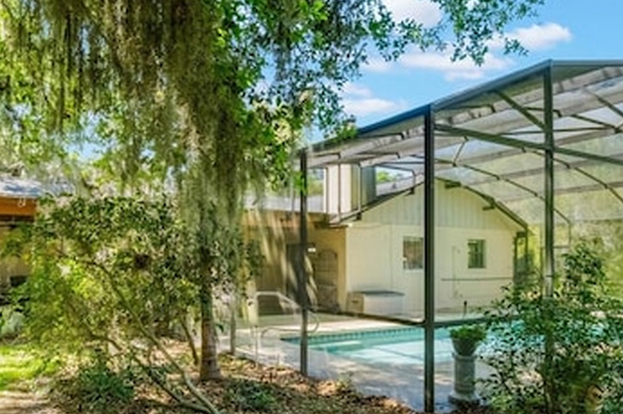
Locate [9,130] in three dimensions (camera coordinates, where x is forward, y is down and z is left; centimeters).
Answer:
(449, -61, 244)

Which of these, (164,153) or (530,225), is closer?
(164,153)

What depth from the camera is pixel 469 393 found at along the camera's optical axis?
5.71 meters

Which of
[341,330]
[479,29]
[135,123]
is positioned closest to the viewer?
[135,123]

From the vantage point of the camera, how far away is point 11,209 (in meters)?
9.84

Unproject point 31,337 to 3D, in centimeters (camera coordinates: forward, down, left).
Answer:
(514, 125, 268)

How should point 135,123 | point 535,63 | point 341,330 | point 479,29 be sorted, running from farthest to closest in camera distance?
point 341,330 > point 535,63 > point 479,29 > point 135,123

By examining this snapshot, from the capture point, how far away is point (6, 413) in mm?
4786

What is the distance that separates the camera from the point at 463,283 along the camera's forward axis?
37.2 feet

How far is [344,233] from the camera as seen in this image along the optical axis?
43.4ft

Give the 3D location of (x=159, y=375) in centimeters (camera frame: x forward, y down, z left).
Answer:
(496, 155, 140)

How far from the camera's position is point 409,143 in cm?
829

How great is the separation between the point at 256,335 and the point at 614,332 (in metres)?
5.25

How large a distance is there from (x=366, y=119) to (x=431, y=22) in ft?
6.34

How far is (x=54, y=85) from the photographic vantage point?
388cm

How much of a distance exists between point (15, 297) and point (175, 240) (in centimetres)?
163

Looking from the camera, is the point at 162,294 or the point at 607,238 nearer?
the point at 162,294

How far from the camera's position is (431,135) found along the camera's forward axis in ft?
18.5

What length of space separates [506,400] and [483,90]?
3.03 m

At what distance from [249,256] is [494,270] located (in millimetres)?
6266

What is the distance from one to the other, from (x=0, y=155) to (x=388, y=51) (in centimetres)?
340

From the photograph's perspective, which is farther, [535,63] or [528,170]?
[528,170]
